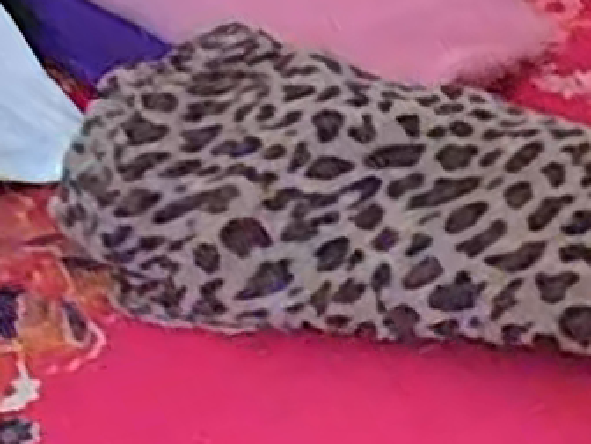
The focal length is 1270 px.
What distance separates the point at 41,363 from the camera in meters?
0.54

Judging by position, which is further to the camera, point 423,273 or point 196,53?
point 196,53

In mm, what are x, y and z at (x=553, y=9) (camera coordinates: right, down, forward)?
(159, -131, 772)

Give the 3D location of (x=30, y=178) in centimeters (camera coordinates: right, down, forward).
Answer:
(-12.5, -2.0, 60.8)

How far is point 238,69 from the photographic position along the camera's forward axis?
0.59 m

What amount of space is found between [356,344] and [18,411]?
0.459 feet

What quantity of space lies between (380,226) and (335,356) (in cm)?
5.8

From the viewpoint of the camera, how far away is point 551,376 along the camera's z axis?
51.8cm

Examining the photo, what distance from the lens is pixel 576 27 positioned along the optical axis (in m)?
0.76

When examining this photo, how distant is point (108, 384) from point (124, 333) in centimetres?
3.1

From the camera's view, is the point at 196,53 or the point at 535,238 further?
the point at 196,53

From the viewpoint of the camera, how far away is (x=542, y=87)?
0.69 meters

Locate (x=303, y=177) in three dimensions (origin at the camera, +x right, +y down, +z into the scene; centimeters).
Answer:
(0.4, -1.9, 54.8)

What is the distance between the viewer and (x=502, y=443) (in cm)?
50.0

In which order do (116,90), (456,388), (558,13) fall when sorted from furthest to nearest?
(558,13) > (116,90) > (456,388)

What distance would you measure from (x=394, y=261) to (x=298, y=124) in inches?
3.17

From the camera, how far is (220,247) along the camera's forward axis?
0.54 meters

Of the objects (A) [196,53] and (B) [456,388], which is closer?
(B) [456,388]

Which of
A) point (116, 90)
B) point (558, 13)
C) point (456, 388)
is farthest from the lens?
point (558, 13)

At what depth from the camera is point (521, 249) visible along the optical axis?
0.52 meters

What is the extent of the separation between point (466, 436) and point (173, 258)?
0.14 metres

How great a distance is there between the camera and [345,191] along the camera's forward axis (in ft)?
1.78

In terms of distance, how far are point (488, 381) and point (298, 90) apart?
0.16 meters
